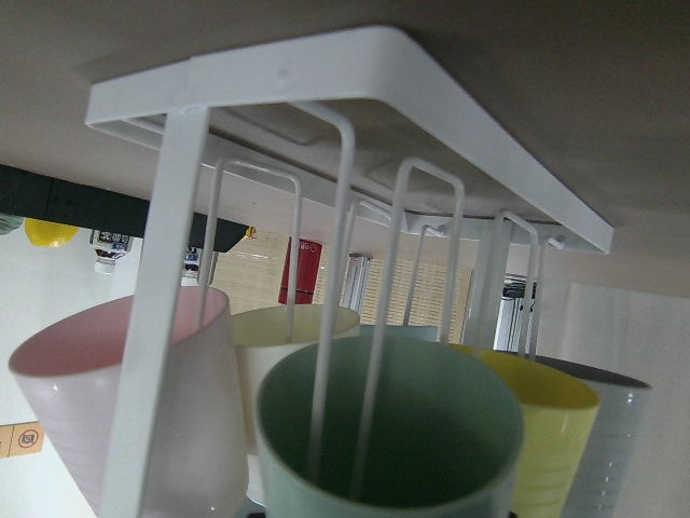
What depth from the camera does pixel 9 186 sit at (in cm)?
49.6

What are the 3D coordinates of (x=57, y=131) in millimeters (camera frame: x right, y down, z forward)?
(-155, -71, 270)

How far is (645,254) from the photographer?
34.3 centimetres

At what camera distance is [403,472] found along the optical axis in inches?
7.22

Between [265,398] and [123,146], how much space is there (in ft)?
0.640

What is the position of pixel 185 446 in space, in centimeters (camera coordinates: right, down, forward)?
(-5.4, 6.2, 16.9)

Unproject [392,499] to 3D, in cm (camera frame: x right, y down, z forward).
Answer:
(1.7, 8.7, 18.4)

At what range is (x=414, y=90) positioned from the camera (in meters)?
0.107

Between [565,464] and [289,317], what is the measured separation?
126 mm

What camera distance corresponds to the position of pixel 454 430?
0.171m

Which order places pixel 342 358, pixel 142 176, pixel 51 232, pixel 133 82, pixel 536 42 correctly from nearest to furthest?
pixel 536 42
pixel 133 82
pixel 342 358
pixel 142 176
pixel 51 232

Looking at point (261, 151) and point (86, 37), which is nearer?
point (86, 37)

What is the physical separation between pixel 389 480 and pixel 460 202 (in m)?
0.107

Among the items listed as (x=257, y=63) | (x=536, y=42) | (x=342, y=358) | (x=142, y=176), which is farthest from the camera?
(x=142, y=176)

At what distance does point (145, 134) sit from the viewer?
0.192 metres

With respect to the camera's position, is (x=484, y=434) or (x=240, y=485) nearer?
(x=484, y=434)

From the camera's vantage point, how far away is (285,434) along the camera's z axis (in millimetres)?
164

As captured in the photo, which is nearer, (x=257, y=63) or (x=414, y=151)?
(x=257, y=63)

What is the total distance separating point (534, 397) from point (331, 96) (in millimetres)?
145

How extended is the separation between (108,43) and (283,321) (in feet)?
0.498

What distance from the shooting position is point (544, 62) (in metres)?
0.105

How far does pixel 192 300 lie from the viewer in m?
0.214

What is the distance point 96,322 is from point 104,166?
21.0 cm
